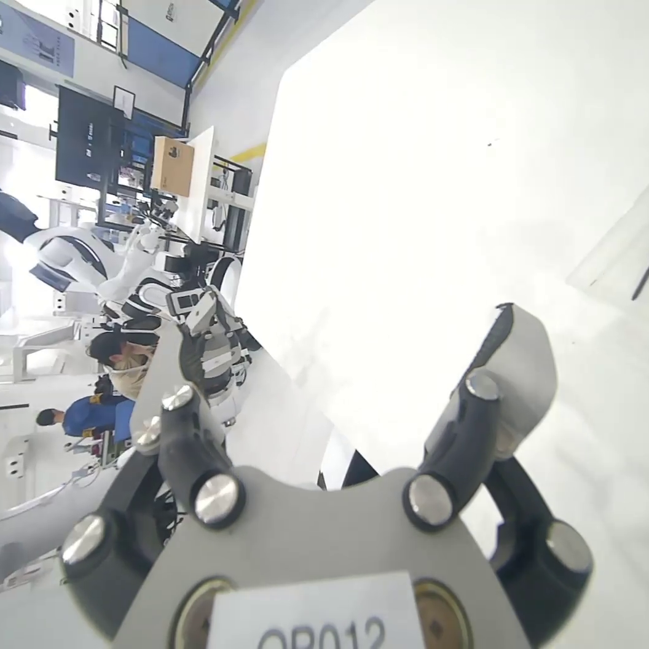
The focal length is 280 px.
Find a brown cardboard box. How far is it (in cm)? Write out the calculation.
Location: (171, 174)
Endpoints: (168, 192), (175, 140)
Size in the image = √((175 − 168)² + (192 − 140)²) = 52 px
Actual size ≈ 26.9 cm
Depth = focal length × actual size / size in the image = 280 × 26.9 / 52 = 144.8 cm
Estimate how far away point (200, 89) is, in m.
3.64
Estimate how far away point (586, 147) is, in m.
0.20
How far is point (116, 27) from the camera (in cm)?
318.6
